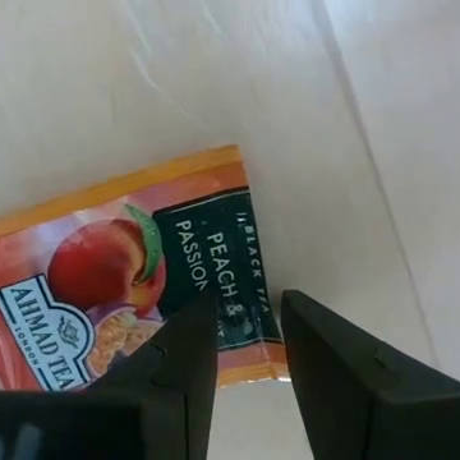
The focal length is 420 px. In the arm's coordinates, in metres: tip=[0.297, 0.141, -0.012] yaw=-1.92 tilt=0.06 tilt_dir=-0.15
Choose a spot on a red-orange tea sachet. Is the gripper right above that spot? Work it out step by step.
Red-orange tea sachet: at (114, 288)
Going straight down, the gripper lands at: (251, 303)
Gap right in the image ~ -0.034 m
Gap up in the image ~ 0.007 m
Image right, in the arm's axes = (cos(yaw), sin(yaw)) = (cos(-1.92), sin(-1.92)) = (-0.342, -0.940)
Image up, in the arm's axes = (-sin(yaw), cos(yaw)) = (0.940, -0.342)
Move = gap right * image right + gap up * image up = -0.034 * (-0.342, -0.940) + 0.007 * (0.940, -0.342) = (0.018, 0.030) m
Target = tip + move = (0.297, 0.141) + (0.018, 0.030) = (0.315, 0.171) m
Distance to move = sqrt(0.018**2 + 0.030**2) = 0.035 m
Lined up (within 0.02 m)? 0.035 >= 0.02, so no
